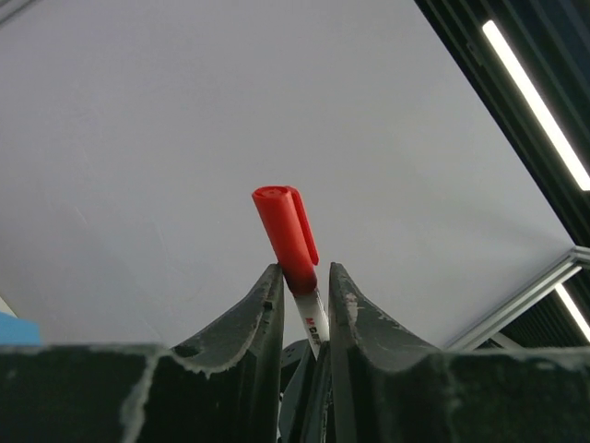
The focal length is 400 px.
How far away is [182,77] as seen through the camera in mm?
764

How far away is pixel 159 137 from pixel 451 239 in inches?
24.03

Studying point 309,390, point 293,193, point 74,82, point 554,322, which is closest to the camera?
point 293,193

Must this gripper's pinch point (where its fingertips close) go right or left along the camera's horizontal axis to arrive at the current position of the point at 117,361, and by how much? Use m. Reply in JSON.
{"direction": "left", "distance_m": 0.019}

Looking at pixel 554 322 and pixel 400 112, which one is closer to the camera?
pixel 400 112

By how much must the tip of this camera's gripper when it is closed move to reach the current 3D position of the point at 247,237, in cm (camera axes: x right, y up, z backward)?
(-9.7, -1.2, -63.6)

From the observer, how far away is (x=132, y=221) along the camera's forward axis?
775mm

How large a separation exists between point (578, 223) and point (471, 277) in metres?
2.444

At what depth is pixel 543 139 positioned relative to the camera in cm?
246.1

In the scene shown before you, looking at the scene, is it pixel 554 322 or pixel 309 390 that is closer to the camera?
pixel 309 390

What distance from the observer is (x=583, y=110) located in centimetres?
206.4

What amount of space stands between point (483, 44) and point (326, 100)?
216.9 cm

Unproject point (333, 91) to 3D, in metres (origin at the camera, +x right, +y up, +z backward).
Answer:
(0.075, 0.253, -0.775)

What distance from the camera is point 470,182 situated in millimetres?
795

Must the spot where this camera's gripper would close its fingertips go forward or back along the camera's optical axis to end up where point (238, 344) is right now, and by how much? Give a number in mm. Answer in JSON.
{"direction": "back", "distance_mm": 72}

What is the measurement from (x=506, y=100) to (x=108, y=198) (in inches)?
102.00

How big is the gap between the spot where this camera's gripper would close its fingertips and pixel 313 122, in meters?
0.663

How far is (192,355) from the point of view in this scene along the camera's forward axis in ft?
0.231

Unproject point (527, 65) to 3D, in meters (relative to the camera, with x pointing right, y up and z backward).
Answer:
(1.342, 0.902, -2.227)

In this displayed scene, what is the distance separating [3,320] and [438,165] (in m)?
0.815

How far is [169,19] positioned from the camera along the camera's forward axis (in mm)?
757

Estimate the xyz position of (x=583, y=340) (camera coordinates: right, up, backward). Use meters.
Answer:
(2.675, -1.100, -3.554)

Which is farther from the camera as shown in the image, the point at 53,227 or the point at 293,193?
the point at 53,227

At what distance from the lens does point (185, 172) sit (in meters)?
0.773

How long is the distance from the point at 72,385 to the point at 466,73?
3098 mm

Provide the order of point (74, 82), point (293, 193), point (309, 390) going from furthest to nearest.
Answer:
point (74, 82), point (309, 390), point (293, 193)

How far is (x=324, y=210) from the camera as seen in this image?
787mm
